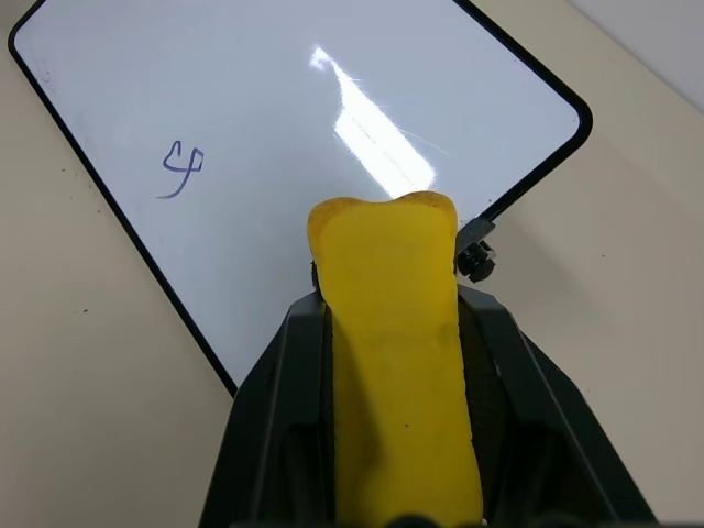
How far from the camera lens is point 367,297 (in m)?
0.08

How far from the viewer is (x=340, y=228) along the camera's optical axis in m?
0.09

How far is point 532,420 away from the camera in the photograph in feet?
0.20

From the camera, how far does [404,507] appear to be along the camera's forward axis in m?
0.07

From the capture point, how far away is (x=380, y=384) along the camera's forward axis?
0.253 ft

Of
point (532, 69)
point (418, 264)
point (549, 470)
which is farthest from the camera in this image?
point (532, 69)

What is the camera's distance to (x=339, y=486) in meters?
0.07

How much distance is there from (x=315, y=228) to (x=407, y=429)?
0.04 meters

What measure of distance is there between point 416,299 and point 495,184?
0.194ft

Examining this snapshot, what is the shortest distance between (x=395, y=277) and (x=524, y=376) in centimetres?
3.0

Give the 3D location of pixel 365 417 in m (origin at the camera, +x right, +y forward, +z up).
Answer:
(0.003, 0.076, -0.027)

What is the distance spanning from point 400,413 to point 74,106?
206 millimetres

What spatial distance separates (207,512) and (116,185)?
163 mm

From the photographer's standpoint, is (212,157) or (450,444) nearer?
(450,444)

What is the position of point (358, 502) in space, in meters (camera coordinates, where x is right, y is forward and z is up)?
(0.002, 0.073, -0.041)

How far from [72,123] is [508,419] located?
218 mm

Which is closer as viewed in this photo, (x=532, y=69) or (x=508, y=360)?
(x=508, y=360)

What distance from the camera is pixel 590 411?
6.4cm

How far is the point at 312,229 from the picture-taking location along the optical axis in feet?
0.31

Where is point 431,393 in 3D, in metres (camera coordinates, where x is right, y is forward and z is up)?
(0.015, 0.077, -0.023)

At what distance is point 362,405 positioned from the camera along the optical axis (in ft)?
0.25

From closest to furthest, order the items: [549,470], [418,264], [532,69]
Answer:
[549,470], [418,264], [532,69]
